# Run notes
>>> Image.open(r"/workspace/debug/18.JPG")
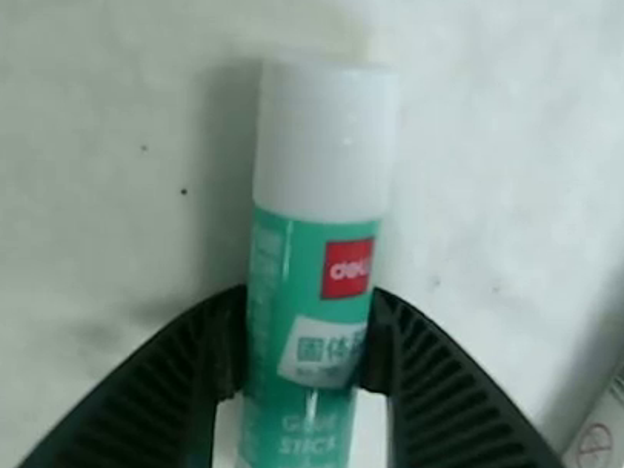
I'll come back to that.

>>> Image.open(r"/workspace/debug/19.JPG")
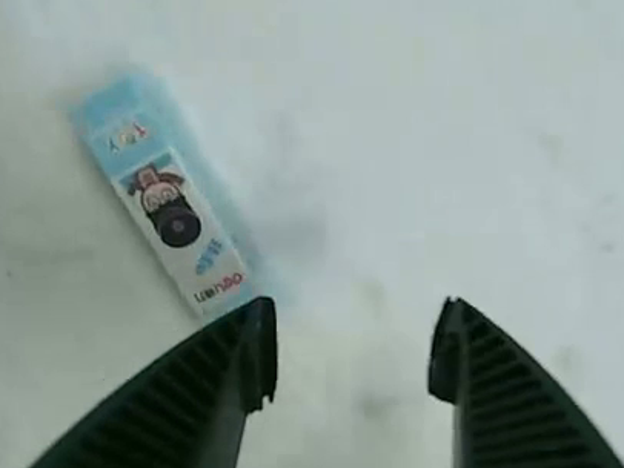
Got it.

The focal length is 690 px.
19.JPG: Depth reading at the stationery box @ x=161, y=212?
about 148 mm
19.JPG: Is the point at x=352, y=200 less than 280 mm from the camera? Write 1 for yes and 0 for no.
1
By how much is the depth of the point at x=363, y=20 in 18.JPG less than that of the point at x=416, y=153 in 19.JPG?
46 mm
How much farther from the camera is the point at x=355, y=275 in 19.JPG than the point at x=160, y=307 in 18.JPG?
42 mm
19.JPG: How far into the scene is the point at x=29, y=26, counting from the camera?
about 155 mm
